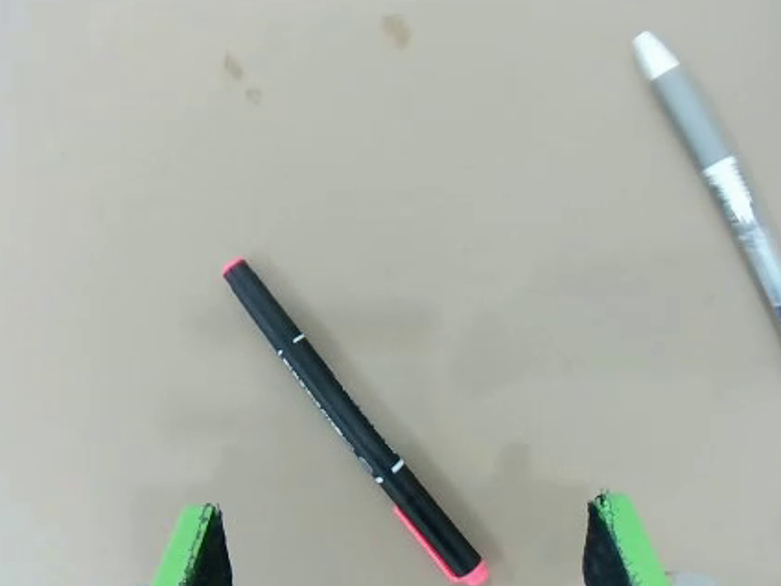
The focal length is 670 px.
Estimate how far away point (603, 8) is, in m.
0.206
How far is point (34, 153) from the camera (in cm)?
22.5
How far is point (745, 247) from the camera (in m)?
0.203
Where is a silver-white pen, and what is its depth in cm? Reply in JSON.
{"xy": [735, 216], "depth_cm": 19.8}
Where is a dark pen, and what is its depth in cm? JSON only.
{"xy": [345, 415], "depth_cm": 20.8}
